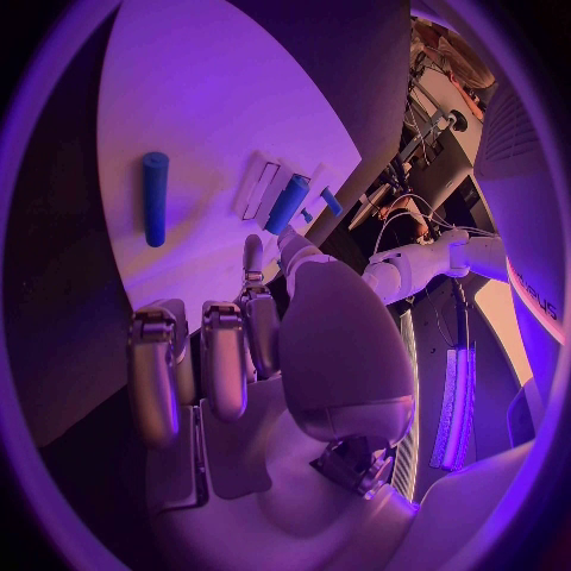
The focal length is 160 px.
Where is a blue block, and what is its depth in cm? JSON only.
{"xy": [286, 204], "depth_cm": 15.6}
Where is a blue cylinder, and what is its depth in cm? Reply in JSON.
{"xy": [155, 196], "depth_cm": 6.5}
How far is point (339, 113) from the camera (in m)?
0.132
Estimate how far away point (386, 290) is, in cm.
32.1
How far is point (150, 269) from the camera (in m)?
0.112
